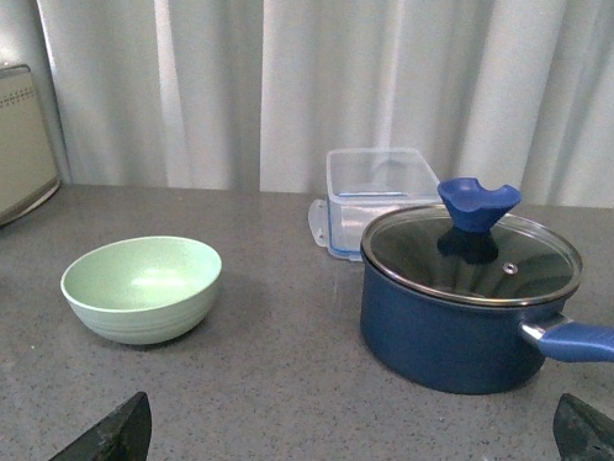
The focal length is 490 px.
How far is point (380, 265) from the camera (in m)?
0.37
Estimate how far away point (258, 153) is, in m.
0.76
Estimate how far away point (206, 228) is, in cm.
65.1
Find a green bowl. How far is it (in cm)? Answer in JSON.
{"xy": [138, 290], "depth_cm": 48.2}
